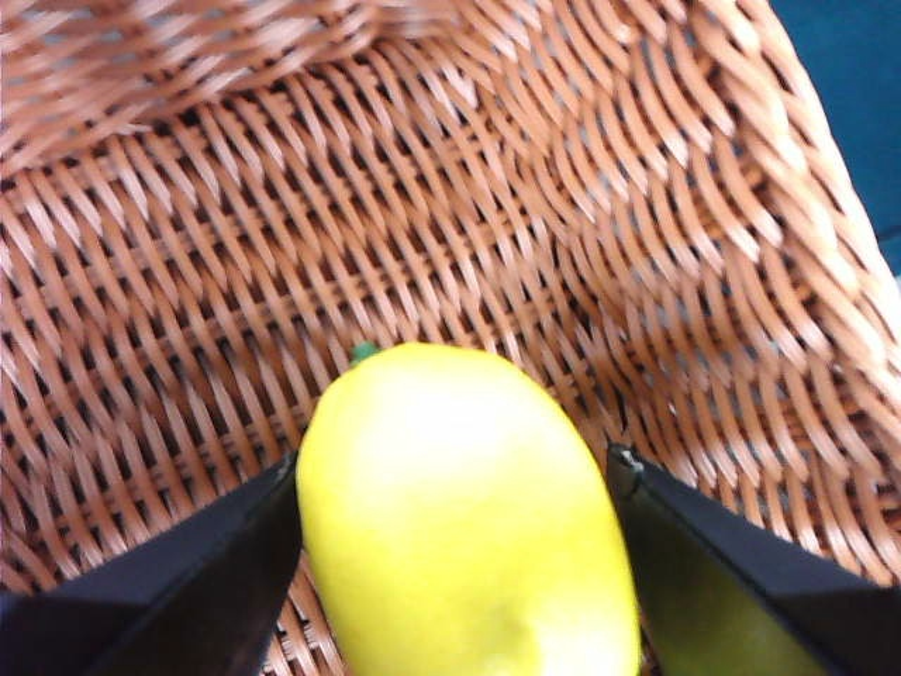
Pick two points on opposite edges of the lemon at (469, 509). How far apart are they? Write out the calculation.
Physical span ≈ 5.2 cm
Edges: (301, 509), (613, 509)
Apparent span = 613 − 301 = 312 px
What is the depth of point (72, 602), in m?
0.07
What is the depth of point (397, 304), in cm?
15.9
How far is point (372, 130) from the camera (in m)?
0.16
